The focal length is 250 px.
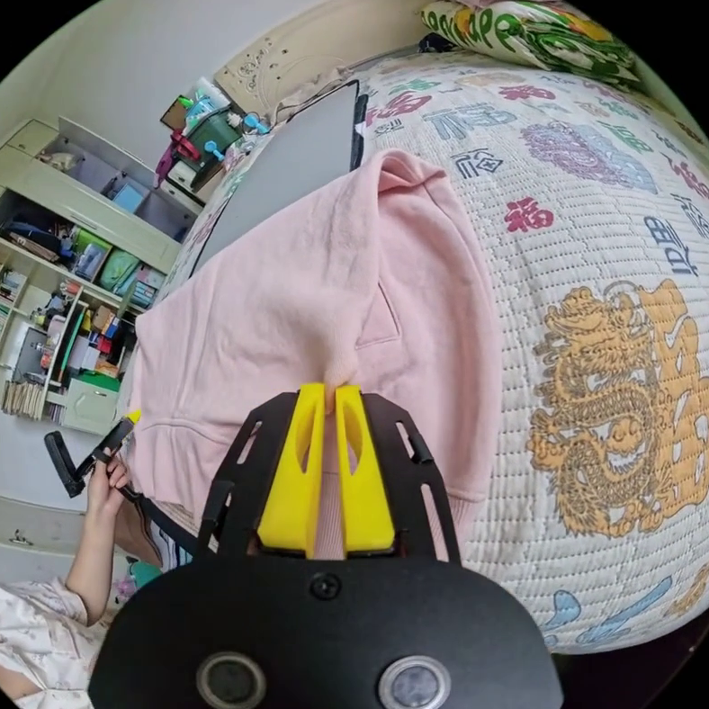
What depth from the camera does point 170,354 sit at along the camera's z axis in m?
0.39

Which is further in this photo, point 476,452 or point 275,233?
point 275,233

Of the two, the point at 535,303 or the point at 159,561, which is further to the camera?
the point at 159,561

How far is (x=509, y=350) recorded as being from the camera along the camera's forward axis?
0.626 ft

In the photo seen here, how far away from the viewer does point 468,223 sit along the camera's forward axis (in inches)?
9.15

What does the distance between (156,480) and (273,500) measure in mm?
392

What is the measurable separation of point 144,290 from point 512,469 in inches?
132.93

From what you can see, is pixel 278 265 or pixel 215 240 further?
pixel 215 240

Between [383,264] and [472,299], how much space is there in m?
0.10

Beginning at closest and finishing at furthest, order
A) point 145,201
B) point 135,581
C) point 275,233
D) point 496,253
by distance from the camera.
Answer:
point 496,253, point 275,233, point 135,581, point 145,201

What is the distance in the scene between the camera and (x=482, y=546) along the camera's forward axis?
5.43 inches

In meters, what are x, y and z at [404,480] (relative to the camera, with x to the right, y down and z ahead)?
(0.016, 0.038, 0.072)

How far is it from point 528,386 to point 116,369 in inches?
133.30

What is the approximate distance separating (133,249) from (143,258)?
0.532ft

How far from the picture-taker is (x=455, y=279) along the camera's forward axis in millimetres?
217

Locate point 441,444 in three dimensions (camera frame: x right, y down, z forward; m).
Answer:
(0.065, 0.064, 0.175)

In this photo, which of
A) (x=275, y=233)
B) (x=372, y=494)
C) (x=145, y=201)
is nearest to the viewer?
(x=372, y=494)

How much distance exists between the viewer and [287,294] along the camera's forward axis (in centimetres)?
25.2

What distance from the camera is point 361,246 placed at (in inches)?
9.08

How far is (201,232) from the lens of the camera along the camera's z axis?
89.7 cm

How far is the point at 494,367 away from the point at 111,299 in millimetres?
3132

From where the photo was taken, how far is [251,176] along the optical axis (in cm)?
79.0

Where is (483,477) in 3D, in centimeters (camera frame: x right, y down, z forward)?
(8.6, 7.6, 14.2)
